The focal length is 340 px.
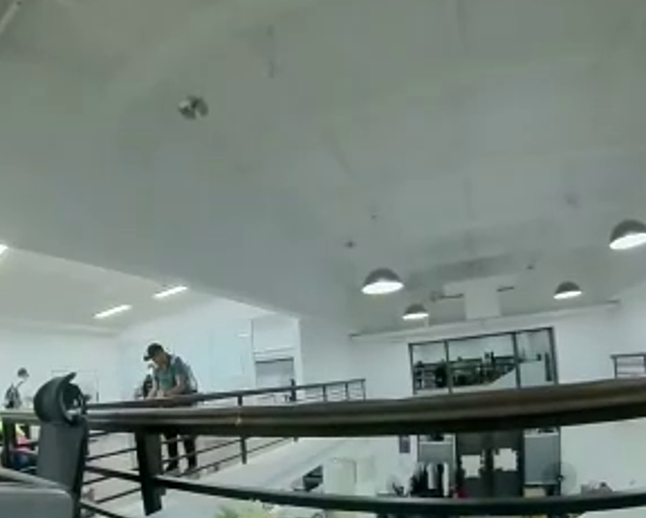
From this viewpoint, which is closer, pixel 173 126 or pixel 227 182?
pixel 173 126

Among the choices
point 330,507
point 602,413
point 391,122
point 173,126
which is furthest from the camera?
point 391,122

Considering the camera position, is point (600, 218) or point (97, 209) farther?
point (600, 218)

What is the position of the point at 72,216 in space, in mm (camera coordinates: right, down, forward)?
(-1952, -444, 2385)

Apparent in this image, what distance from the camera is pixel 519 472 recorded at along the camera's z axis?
16.479ft

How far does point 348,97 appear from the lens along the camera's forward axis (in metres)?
2.999

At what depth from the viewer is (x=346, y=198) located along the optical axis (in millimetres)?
4150

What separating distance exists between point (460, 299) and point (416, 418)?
5.953 metres

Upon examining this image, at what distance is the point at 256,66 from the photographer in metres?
2.615

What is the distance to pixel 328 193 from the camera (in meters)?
4.055

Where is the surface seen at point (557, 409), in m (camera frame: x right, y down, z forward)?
(0.431, 0.243, 0.507)

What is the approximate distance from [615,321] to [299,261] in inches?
211.50

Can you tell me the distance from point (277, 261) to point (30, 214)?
2.778 meters

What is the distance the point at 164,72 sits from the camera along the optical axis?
2486mm

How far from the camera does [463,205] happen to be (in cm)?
437.5

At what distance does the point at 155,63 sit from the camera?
240.2 cm

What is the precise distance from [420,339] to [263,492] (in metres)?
6.017

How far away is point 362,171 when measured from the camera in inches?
149.80

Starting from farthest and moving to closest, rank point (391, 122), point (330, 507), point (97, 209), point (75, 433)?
point (391, 122) > point (97, 209) > point (75, 433) > point (330, 507)

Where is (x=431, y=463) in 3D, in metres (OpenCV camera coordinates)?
(2.220, 3.850, 5.651)

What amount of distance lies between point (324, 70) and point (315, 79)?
105mm

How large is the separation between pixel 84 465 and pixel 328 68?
118.67 inches

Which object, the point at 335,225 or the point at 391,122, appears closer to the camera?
the point at 391,122
